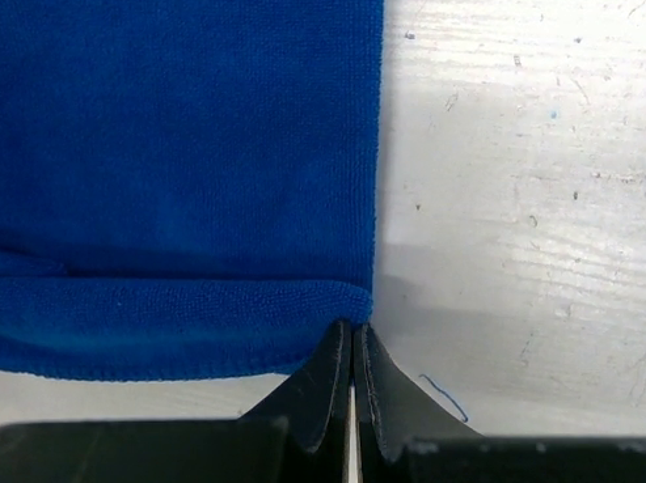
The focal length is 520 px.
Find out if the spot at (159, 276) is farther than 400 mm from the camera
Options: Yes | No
No
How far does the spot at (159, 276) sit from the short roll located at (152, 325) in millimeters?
20 mm
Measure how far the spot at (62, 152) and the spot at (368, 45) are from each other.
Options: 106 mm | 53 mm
106 mm
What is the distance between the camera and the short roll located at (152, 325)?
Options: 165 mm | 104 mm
165 mm
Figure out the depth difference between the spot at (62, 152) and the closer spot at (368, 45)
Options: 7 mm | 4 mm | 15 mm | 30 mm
30 mm
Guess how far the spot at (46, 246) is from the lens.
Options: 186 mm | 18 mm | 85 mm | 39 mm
186 mm
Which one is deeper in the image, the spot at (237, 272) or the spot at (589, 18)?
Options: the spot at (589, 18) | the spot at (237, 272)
the spot at (237, 272)
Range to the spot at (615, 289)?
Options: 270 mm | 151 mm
151 mm
